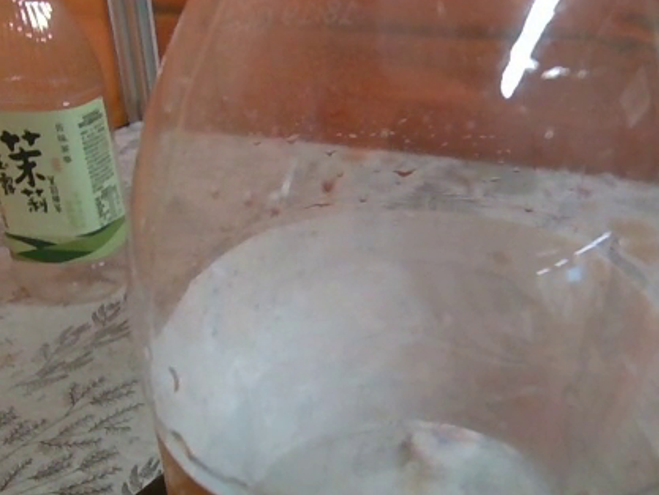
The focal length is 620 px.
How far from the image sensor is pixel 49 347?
35.0 centimetres

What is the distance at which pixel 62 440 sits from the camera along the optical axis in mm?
284

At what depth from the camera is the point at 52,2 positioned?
343 mm

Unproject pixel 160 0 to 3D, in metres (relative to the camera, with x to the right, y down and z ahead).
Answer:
(-0.192, -0.283, 0.735)

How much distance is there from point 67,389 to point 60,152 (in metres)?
0.125

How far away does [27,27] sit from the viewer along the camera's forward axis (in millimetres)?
333

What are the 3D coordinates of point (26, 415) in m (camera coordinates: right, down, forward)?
(-0.140, 0.078, 0.300)

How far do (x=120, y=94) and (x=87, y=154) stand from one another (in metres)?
0.463

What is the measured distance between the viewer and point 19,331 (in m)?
0.364

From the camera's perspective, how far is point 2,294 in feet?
1.315

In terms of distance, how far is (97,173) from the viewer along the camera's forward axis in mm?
363

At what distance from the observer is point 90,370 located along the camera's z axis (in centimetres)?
32.9

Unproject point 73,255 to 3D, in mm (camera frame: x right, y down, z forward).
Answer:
(-147, 5, 374)

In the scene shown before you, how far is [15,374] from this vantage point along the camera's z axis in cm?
32.9
